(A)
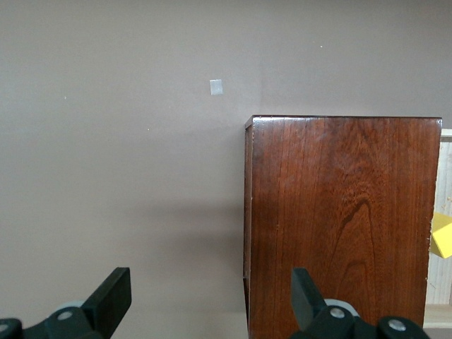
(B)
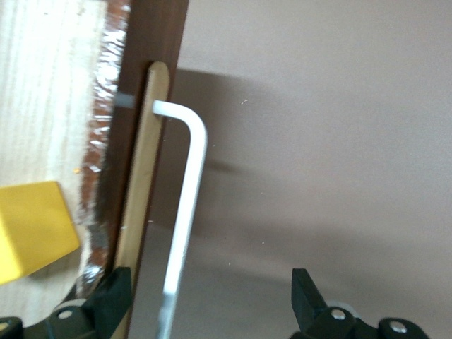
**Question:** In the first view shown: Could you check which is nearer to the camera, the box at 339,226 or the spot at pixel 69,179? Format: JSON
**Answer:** {"estimate": "box at 339,226"}

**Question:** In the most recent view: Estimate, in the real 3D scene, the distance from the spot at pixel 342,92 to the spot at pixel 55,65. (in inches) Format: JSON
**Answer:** {"estimate_in": 9.9}

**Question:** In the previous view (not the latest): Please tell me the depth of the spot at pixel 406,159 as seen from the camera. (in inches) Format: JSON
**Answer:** {"estimate_in": 14.6}

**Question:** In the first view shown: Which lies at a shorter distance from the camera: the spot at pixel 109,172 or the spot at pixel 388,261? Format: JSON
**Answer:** {"estimate": "spot at pixel 388,261"}

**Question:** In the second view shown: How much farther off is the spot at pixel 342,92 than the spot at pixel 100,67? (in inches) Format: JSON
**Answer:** {"estimate_in": 6.6}

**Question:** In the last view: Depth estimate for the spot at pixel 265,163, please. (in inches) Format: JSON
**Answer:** {"estimate_in": 11.4}

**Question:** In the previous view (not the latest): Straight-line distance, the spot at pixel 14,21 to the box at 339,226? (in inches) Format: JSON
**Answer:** {"estimate_in": 28.0}

